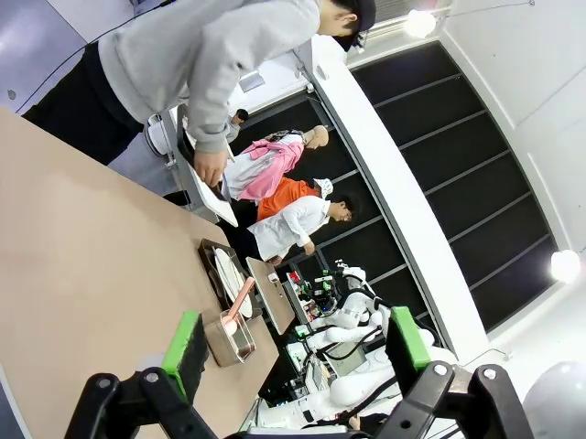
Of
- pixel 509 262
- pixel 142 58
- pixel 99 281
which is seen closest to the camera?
pixel 99 281

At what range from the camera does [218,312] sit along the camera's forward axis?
87.0 cm

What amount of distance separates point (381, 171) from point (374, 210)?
59.8 centimetres

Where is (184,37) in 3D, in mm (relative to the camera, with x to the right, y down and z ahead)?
(-290, -510, 769)

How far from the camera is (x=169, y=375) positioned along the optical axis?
0.10m

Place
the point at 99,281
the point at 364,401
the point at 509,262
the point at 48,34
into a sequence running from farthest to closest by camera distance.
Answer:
the point at 509,262, the point at 48,34, the point at 364,401, the point at 99,281

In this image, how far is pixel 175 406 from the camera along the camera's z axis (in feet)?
0.27

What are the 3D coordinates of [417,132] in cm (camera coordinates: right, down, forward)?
(198.5, -146.5, 483.6)

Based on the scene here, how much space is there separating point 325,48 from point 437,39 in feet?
6.99

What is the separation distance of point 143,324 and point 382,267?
180.00 inches

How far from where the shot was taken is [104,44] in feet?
2.45

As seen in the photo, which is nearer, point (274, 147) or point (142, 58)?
point (142, 58)

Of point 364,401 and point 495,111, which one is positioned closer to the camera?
point 364,401

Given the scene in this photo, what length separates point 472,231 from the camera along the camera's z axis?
450.9 cm

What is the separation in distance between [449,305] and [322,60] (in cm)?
435.3

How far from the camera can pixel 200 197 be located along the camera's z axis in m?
1.41

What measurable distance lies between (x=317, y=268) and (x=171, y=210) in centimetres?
413.7

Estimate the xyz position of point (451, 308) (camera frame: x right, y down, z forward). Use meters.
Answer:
(2.335, 1.216, 4.363)

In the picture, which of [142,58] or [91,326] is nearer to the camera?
[91,326]

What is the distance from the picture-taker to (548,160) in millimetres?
3847

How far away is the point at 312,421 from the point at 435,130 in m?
4.88

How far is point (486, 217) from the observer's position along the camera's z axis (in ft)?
14.78

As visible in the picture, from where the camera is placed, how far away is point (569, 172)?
137.09 inches
